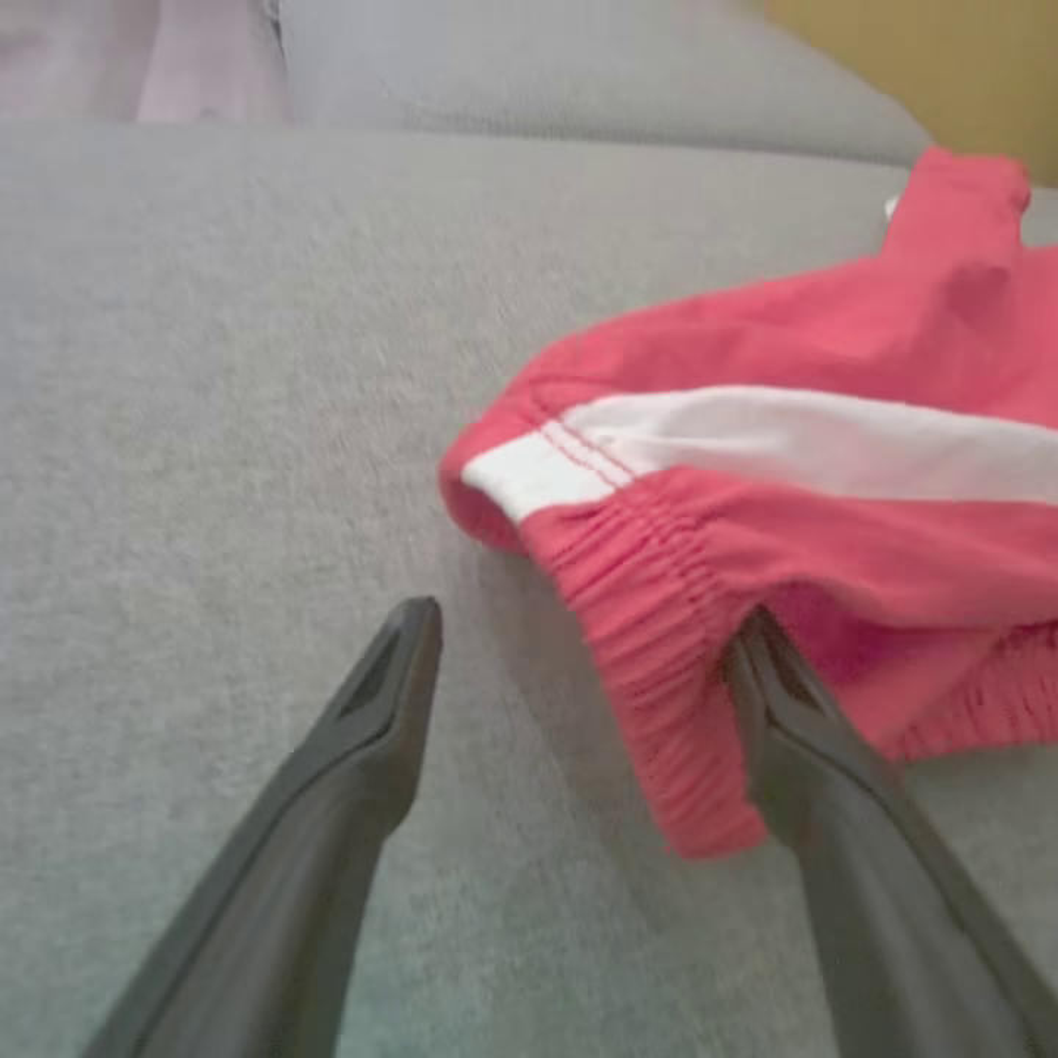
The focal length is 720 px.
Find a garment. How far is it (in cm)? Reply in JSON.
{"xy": [886, 445], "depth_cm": 12.1}
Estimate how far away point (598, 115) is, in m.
0.53
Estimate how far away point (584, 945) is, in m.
0.12
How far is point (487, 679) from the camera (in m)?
0.14
